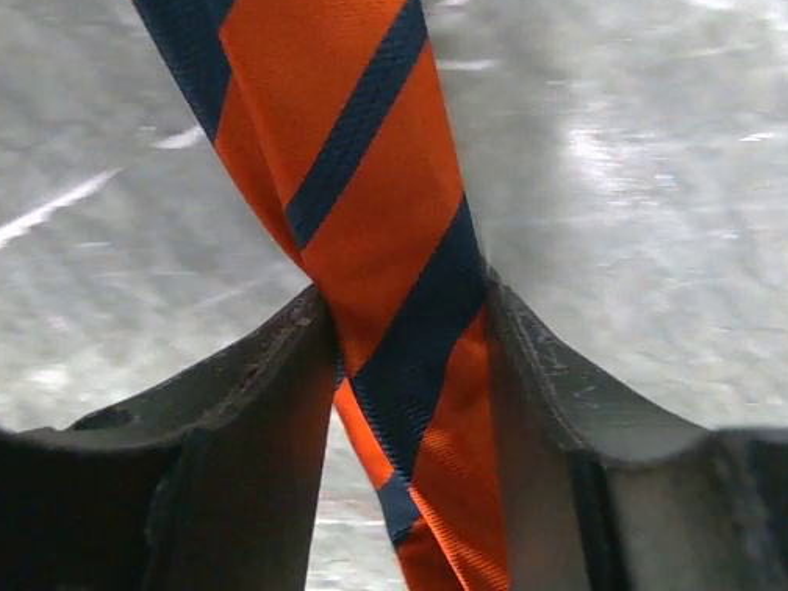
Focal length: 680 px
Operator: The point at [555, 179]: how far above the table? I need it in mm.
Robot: 0 mm.
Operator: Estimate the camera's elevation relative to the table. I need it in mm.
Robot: 124 mm.
